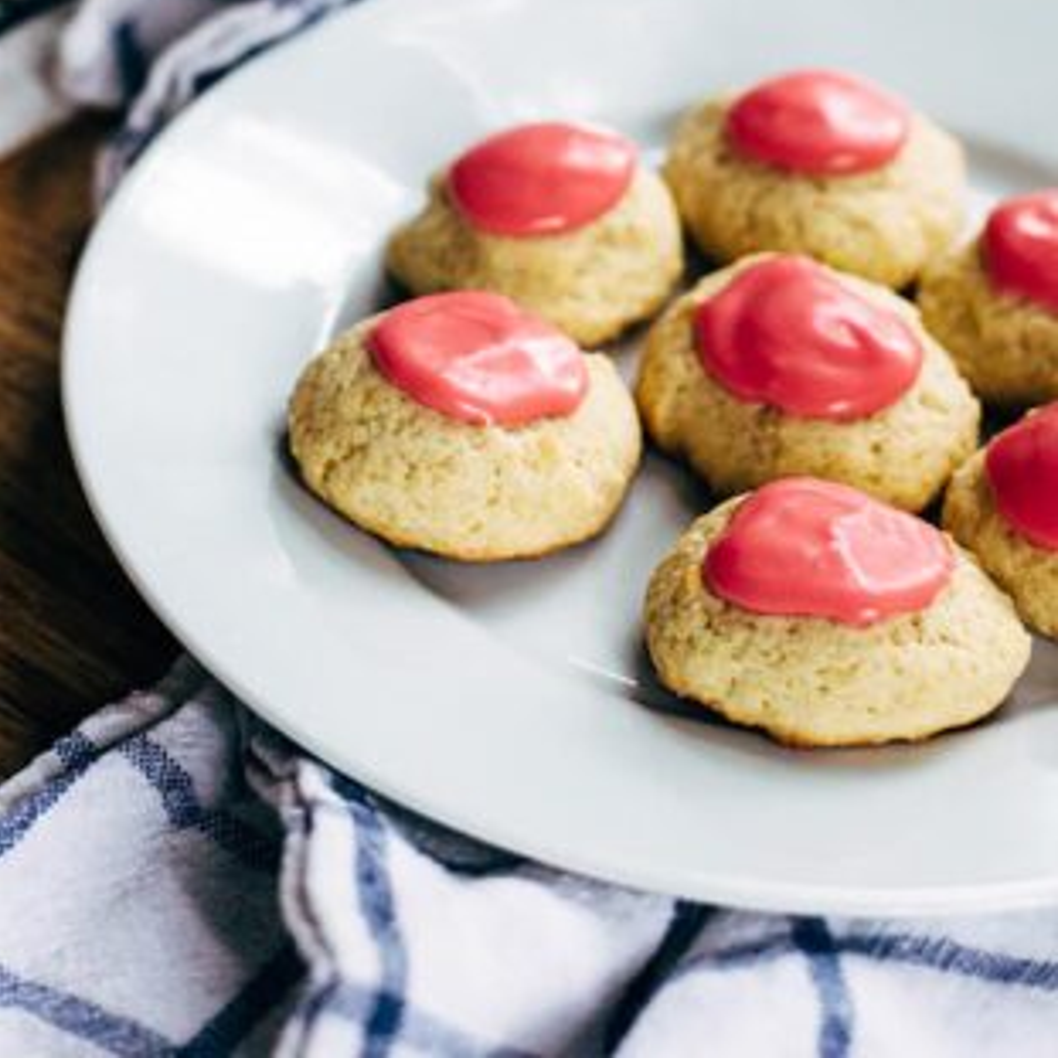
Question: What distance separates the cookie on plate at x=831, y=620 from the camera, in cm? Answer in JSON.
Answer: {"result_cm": 44.4}

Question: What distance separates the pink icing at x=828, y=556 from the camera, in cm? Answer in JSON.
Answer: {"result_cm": 44.6}

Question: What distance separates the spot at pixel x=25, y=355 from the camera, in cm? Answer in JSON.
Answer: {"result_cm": 53.8}

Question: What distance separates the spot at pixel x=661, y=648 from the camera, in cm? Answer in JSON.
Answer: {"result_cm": 45.4}

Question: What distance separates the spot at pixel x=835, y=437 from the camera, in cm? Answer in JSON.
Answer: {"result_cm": 48.1}

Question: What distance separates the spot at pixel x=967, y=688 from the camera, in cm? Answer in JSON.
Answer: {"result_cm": 44.3}

